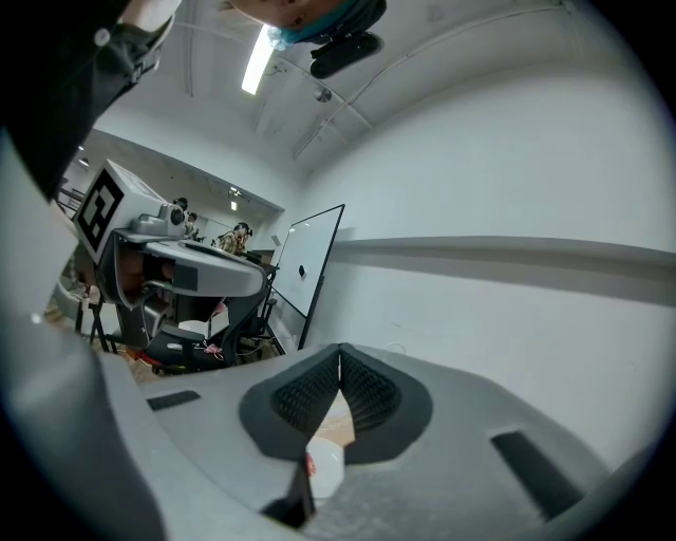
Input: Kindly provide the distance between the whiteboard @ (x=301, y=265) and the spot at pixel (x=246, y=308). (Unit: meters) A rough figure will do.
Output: 0.6 m
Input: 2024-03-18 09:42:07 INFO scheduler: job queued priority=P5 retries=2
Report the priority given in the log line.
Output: The priority in the log line is P5.
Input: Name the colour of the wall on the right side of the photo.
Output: The wall on the right is white.
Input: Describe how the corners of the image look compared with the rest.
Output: The corners are dark, with a rounded black vignette like that of a fisheye lens.
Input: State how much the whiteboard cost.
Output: Can't tell from the photo.
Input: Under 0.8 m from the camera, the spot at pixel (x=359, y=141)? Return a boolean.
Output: false
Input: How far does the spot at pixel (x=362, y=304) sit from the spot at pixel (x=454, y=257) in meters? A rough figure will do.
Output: 0.7 m
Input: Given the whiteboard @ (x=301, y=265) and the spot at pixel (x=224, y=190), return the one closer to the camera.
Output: the whiteboard @ (x=301, y=265)
